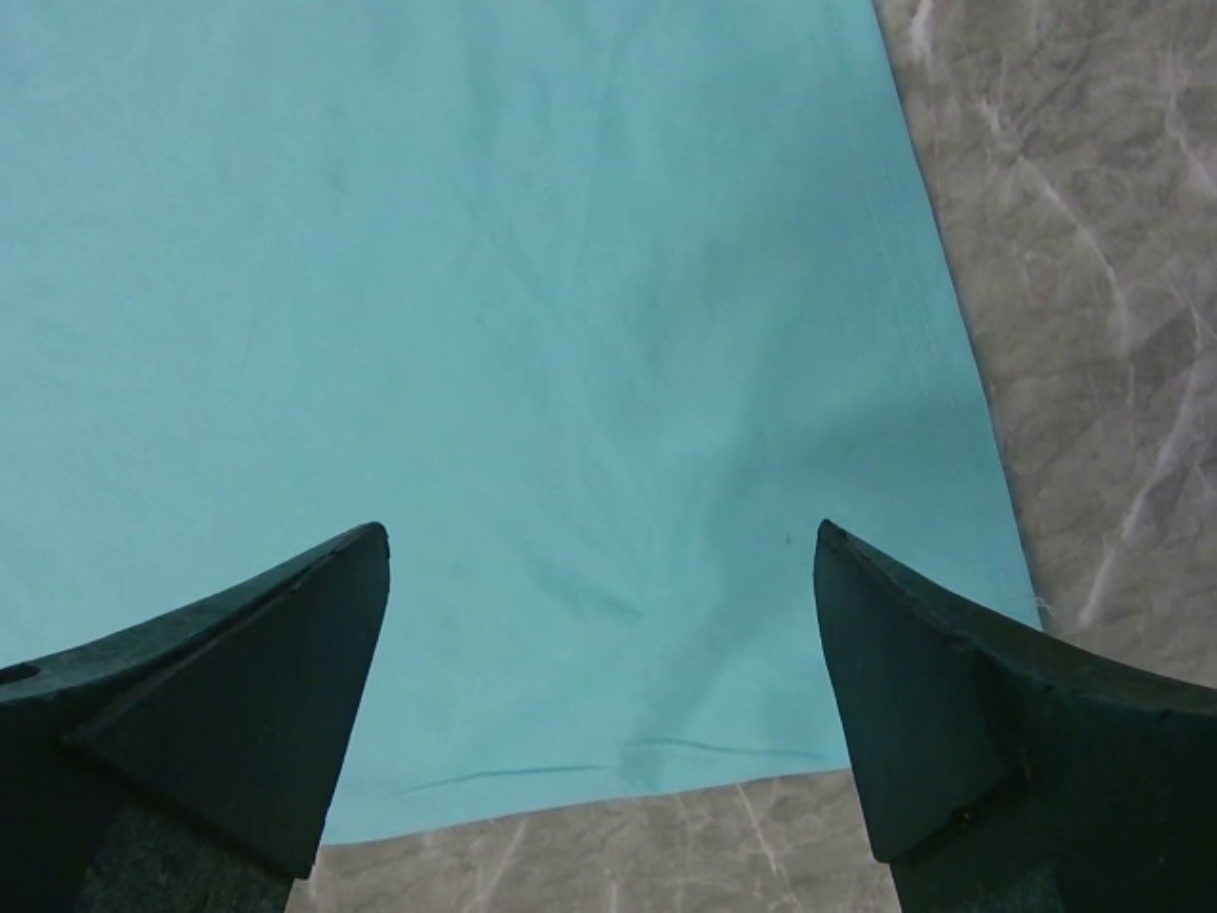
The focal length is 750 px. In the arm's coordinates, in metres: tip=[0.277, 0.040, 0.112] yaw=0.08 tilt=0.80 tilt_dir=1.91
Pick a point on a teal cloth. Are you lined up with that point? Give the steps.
Teal cloth: pixel (563, 290)
Spot straight below the gripper: (689, 475)
Gap right in the picture ≈ -0.043 m
Gap up in the picture ≈ 0.062 m
Picture right, in the arm's axes = (cos(yaw), sin(yaw)) = (cos(0.08), sin(0.08)) = (0.997, 0.080)
Picture up, in the arm's axes = (-sin(yaw), cos(yaw)) = (-0.080, 0.997)
Move = gap right × picture right + gap up × picture up = -0.043 × (0.997, 0.080) + 0.062 × (-0.080, 0.997) = (-0.048, 0.058) m
Goal = tip + move = (0.277, 0.040) + (-0.048, 0.058) = (0.229, 0.098) m
Length of the move = √((-0.048)² + 0.058²) = 0.075 m
Lined up (within 0.02 m)? 0.075 ≥ 0.02, so no
